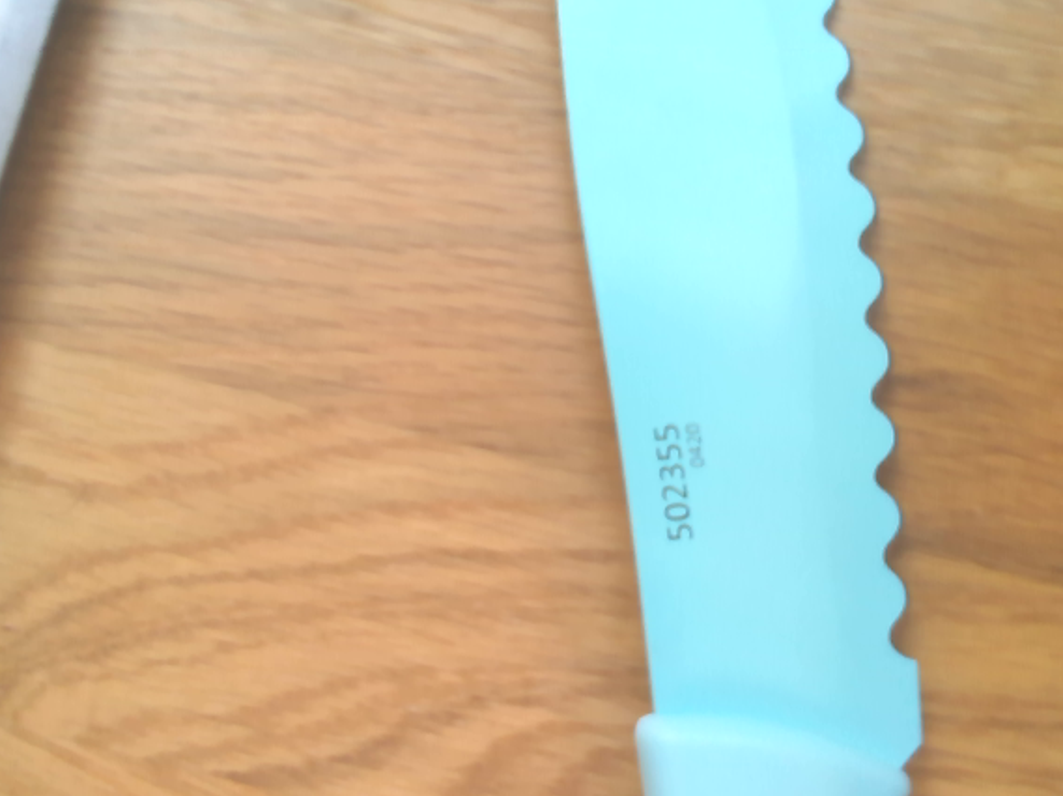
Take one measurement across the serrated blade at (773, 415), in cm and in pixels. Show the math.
Physical span ≈ 3.2 cm
Opposite edges: (619, 432), (876, 404)
Span in pixels = √((876 − 619)² + (432 − 404)²) = 259 px
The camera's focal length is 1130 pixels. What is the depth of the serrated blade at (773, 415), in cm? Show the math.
Distance from the camera = focal length × physical span / span in pixels = 1130 × 3.2 / 259 = 14.0 cm
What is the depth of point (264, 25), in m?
0.151
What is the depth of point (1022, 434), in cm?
14.8
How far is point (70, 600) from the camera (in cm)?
14.6
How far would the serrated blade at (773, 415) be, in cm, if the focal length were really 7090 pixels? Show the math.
Distance from the camera = focal length × physical span / span in pixels = 7090 × 3.2 / 259 = 87.6 cm
